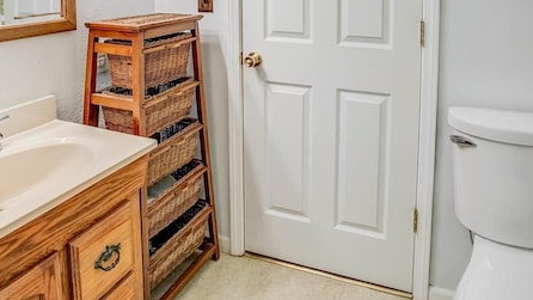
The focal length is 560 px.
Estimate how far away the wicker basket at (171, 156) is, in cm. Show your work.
Opposite edges: (200, 123), (149, 185)
Actual size ≈ 31.3 cm
Apparent size = √((200 - 149)² + (185 - 123)²) = 80 px
Depth = focal length × actual size / apparent size = 560 × 31.3 / 80 = 219.1 cm
